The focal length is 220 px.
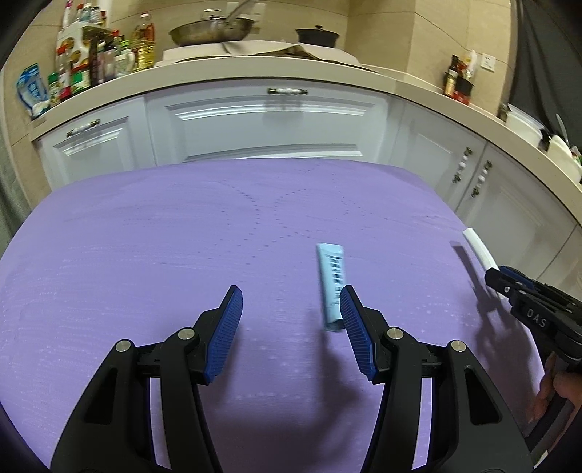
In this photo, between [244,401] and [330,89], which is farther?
[330,89]

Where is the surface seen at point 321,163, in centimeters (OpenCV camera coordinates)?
(4.5, -11.2, 33.9)

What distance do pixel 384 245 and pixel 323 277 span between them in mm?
84

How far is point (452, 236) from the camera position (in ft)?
0.788

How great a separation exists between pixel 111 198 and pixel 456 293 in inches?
17.54

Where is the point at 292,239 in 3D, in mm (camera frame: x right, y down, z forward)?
(0, 4, 216)

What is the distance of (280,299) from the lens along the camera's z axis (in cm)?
16.7

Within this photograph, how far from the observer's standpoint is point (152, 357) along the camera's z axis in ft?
0.208

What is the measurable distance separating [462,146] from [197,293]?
0.710 meters

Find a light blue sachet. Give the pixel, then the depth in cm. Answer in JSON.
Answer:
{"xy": [331, 280], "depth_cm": 16.9}

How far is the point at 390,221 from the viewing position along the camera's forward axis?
0.249 meters

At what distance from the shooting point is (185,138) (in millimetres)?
537

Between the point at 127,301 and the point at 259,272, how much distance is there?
12.0cm

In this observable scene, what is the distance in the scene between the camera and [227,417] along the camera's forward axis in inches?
3.87

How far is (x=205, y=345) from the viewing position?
7.1 cm

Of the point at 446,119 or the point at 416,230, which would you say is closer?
the point at 416,230

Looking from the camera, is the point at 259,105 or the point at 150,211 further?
the point at 259,105

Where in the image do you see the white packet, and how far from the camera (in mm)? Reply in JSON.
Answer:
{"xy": [478, 251], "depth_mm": 182}

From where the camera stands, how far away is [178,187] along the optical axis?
268mm
